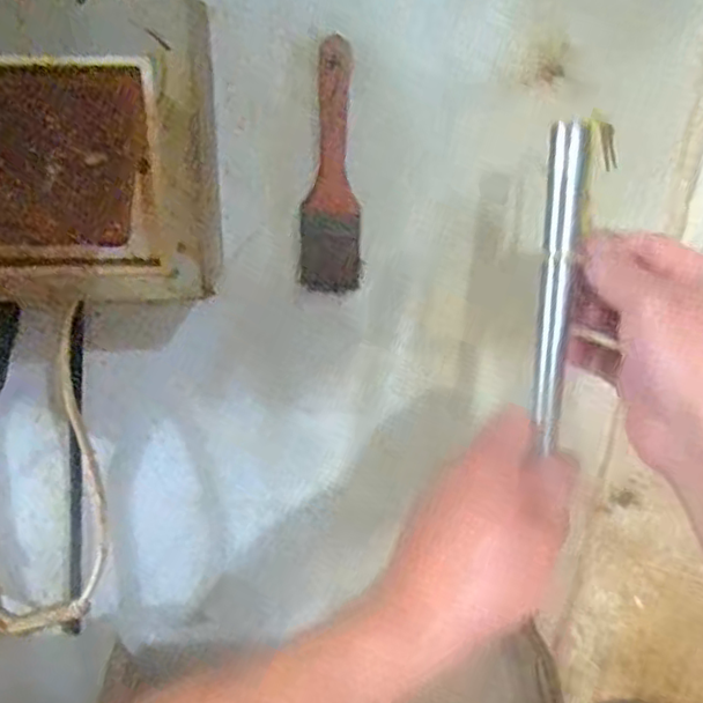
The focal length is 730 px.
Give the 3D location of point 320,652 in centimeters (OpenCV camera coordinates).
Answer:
(-1.3, 12.6, 30.5)

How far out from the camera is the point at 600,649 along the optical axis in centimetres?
68.8

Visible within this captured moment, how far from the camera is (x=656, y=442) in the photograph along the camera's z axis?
0.34 m

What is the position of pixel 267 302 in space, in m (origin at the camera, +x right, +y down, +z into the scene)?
(-0.064, -0.038, 0.559)

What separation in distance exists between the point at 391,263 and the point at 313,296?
0.07 m

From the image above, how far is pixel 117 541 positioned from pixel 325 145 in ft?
1.25

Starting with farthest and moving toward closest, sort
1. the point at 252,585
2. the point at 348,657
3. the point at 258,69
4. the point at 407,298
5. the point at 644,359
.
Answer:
the point at 252,585 > the point at 407,298 > the point at 258,69 > the point at 644,359 > the point at 348,657

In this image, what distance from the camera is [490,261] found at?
57.2 centimetres

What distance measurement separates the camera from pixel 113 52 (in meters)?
0.42

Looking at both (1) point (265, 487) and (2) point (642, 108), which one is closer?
(2) point (642, 108)

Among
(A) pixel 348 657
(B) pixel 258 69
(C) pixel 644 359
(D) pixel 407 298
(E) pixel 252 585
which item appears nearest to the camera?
(A) pixel 348 657

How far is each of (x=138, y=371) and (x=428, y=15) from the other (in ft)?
1.11

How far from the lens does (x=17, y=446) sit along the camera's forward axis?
58.2cm

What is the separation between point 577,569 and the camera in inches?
26.90

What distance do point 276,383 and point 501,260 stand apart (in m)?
0.20

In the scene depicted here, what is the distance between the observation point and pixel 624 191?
1.816 ft

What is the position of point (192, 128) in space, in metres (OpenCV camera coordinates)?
(-0.096, -0.135, 0.440)

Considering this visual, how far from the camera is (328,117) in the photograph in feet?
1.69

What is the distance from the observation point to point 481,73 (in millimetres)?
508

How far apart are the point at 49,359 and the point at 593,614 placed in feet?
1.75

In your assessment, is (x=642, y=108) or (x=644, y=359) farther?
(x=642, y=108)

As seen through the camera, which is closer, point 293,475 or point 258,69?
point 258,69

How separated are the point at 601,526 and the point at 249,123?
18.14 inches
